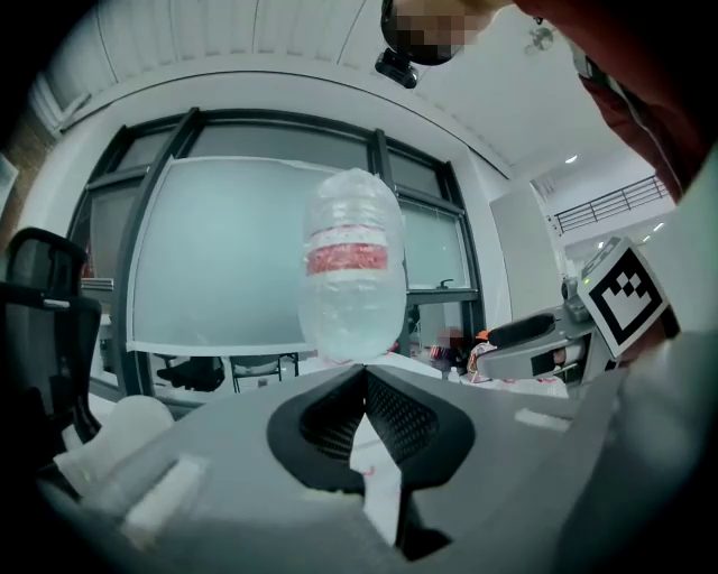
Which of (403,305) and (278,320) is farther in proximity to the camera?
(278,320)

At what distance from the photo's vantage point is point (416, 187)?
152.2 centimetres

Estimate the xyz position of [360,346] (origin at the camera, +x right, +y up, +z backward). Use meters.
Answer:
(0.000, -0.132, -0.336)

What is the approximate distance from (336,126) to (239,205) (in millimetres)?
1118

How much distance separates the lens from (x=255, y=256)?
0.842 m

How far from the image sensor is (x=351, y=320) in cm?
32.4

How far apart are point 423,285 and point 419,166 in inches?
54.38

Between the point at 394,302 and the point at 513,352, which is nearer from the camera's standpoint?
the point at 513,352

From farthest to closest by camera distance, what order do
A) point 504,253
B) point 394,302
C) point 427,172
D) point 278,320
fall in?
1. point 427,172
2. point 504,253
3. point 278,320
4. point 394,302

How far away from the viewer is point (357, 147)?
1353 millimetres

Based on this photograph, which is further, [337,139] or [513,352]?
[337,139]

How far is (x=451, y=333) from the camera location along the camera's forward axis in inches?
59.92

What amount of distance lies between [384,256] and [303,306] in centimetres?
21.6

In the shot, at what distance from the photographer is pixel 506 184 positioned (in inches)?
67.96

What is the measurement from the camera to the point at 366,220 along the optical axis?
35.7 centimetres

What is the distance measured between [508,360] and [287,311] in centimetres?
92.4

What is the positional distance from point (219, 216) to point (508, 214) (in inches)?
82.52

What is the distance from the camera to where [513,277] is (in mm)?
1092

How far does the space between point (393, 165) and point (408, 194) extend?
513 mm

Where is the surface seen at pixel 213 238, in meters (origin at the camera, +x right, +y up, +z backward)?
(-0.821, 0.252, -0.759)

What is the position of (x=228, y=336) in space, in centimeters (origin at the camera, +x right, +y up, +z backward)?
(-68.9, -28.2, -73.3)

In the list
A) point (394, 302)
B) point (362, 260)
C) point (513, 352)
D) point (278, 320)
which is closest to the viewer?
point (513, 352)

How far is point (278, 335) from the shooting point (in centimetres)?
83.6
